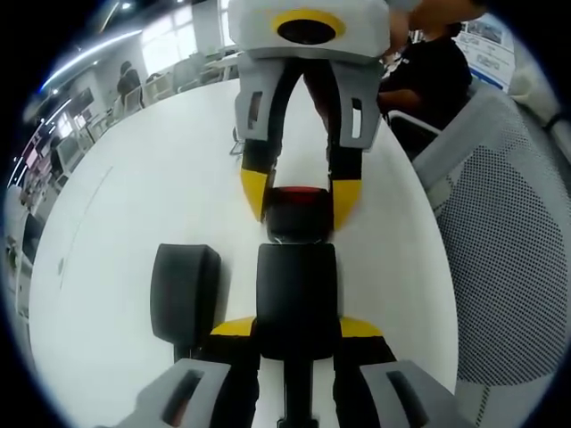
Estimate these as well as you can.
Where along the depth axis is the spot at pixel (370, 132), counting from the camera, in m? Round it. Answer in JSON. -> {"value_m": 0.11}
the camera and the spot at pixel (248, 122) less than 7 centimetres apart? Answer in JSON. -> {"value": false}
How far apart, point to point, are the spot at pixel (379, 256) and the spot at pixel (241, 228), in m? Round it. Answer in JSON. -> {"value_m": 0.12}
